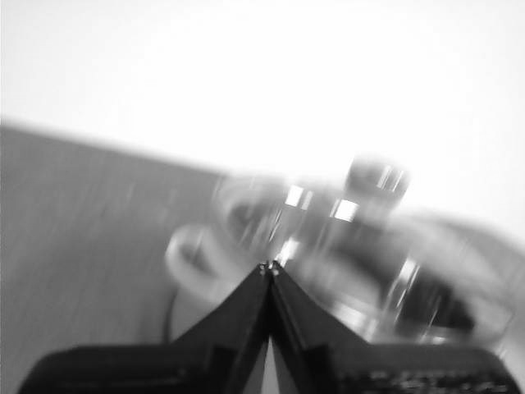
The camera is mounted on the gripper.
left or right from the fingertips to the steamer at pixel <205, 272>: Left.
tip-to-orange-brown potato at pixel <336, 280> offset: Right: 6.3 centimeters, then down: 12.0 centimeters, then forward: 18.0 centimeters.
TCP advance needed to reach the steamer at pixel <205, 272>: 10.0 centimeters.
